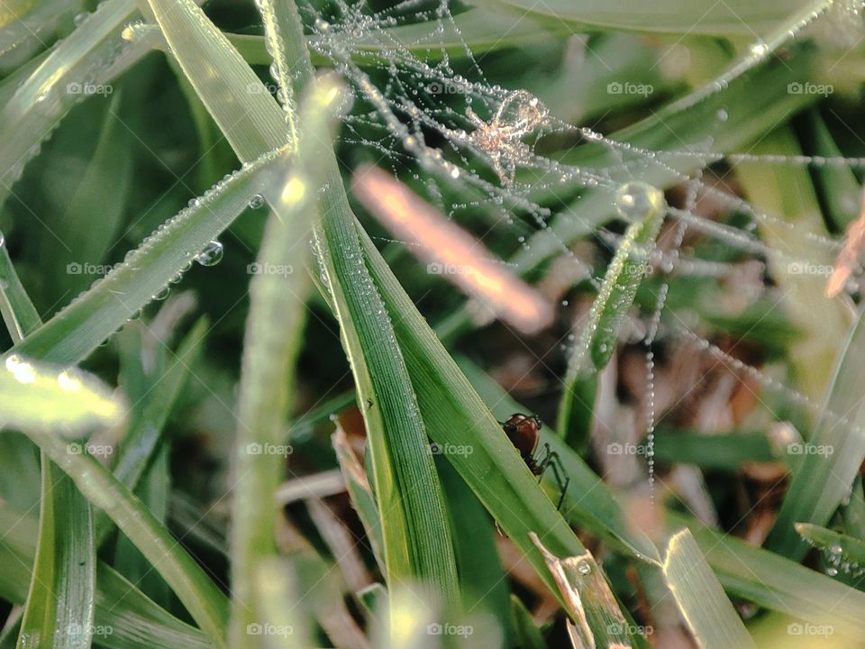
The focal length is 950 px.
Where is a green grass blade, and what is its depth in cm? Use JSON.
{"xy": [476, 433], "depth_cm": 6.5}
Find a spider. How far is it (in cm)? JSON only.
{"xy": [507, 132], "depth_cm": 8.2}
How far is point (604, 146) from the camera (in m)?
0.081
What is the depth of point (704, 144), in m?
0.081
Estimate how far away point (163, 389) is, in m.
0.075
